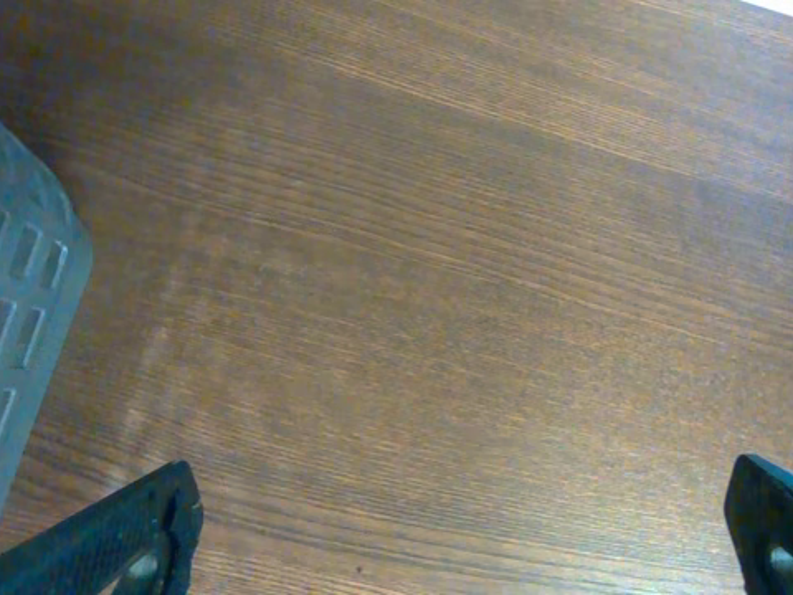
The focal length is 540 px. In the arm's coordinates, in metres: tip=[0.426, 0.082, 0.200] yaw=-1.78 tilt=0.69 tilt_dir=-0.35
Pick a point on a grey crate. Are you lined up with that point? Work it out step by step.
Grey crate: pixel (12, 237)
Spot straight below the gripper: (422, 441)
Gap right in the picture ≈ -0.170 m
Gap up in the picture ≈ 0.082 m
Picture right, in the arm's axes = (cos(yaw), sin(yaw)) = (cos(-1.78), sin(-1.78)) = (-0.208, -0.978)
Picture up, in the arm's axes = (-sin(yaw), cos(yaw)) = (0.978, -0.208)
Move = gap right × picture right + gap up × picture up = -0.170 × (-0.208, -0.978) + 0.082 × (0.978, -0.208) = (0.116, 0.149) m
Goal = tip + move = (0.426, 0.082) + (0.116, 0.149) = (0.542, 0.231) m
Distance to move = √(0.116² + 0.149²) = 0.189 m
Lined up (within 0.02 m)? 0.189 ≥ 0.02, so no
